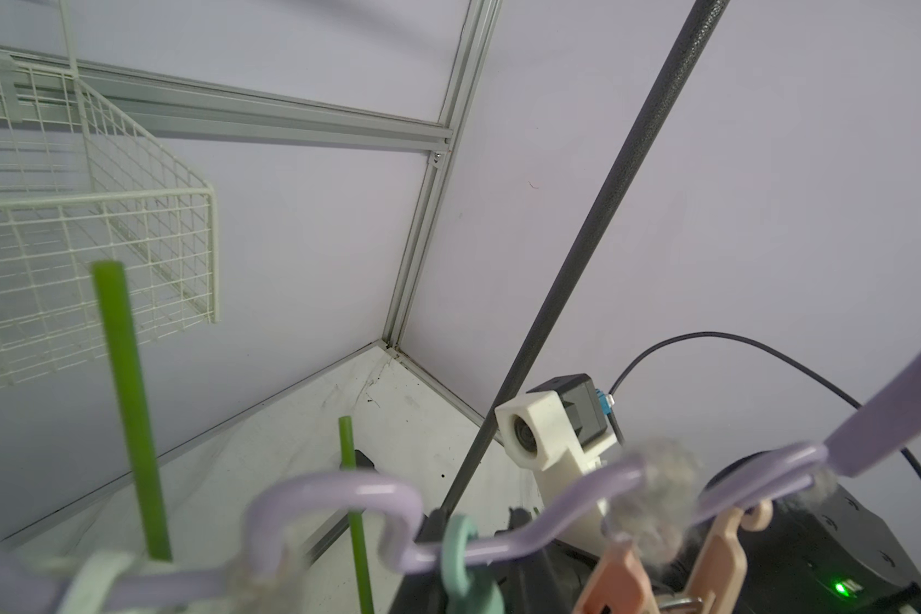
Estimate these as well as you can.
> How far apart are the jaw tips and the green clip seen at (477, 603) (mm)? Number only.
23
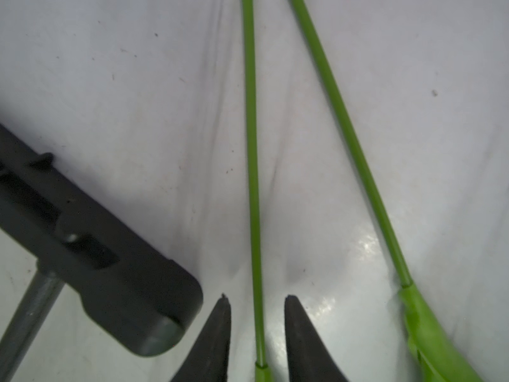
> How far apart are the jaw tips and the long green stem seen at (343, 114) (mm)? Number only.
88
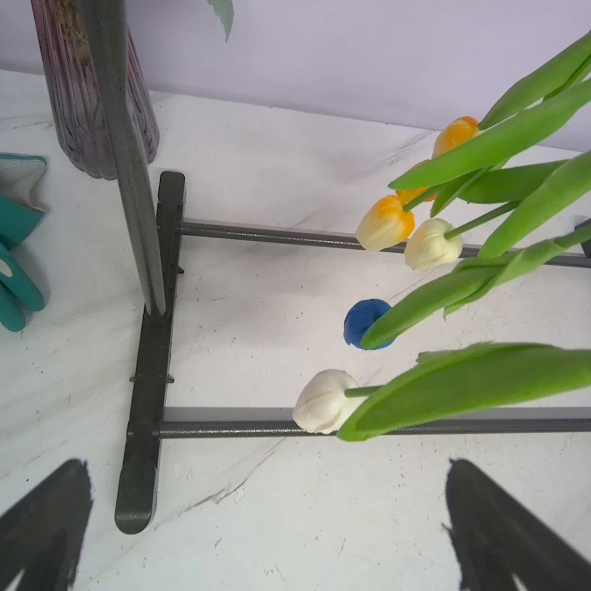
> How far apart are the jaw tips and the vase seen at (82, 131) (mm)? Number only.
358
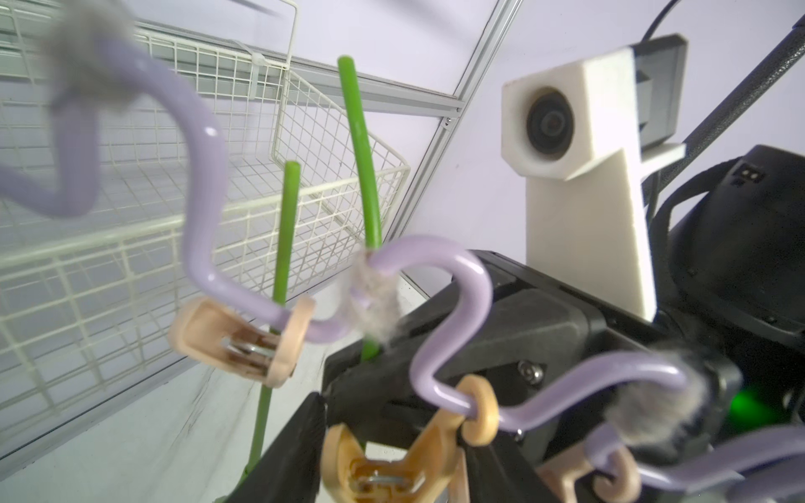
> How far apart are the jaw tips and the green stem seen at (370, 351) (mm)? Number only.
23
